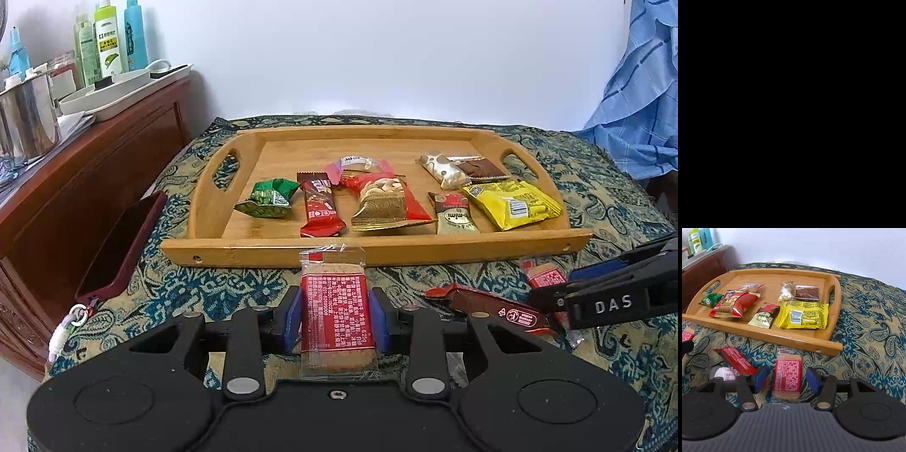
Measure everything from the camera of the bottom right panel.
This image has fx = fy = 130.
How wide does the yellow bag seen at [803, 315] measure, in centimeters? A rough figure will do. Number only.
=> 8
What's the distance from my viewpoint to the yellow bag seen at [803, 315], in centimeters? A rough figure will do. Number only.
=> 20
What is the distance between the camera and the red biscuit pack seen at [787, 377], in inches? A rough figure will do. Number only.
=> 6
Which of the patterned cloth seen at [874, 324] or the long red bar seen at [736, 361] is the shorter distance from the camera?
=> long red bar
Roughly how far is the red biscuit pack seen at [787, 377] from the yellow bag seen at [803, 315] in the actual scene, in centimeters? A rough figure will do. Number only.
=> 10
